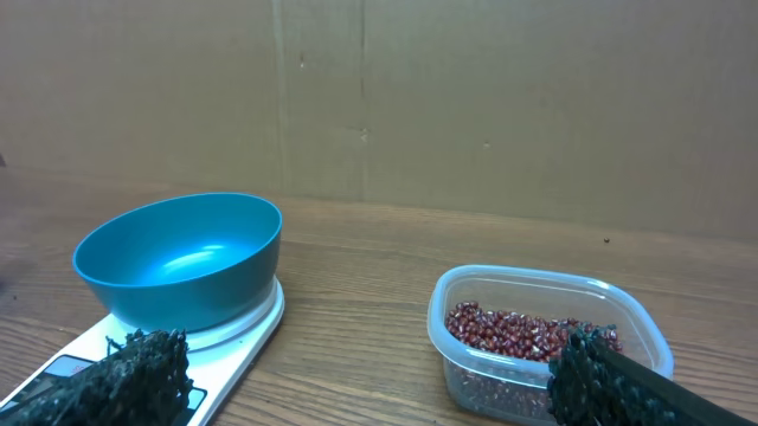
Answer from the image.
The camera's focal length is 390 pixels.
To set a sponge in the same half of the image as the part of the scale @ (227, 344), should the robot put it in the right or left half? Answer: Left.
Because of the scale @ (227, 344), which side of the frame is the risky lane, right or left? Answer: Left.
